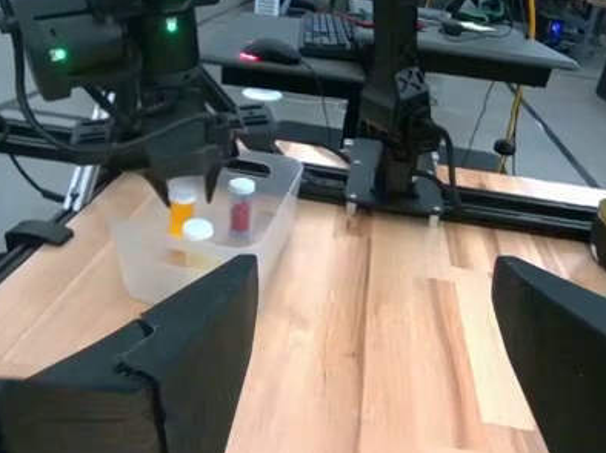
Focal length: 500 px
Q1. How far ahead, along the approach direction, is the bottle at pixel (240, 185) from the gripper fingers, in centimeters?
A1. 40.0 centimeters.

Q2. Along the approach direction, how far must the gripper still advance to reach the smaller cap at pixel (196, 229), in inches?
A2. 12.2 inches forward.

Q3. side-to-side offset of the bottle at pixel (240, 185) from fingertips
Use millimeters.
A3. Something like 113 millimeters left.

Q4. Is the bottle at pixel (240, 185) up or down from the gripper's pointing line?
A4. You'd move down.

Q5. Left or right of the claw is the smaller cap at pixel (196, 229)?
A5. Left, judging by the image.

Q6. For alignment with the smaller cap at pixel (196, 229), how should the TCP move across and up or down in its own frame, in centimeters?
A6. Go 13.8 centimeters left and 13.6 centimeters down.

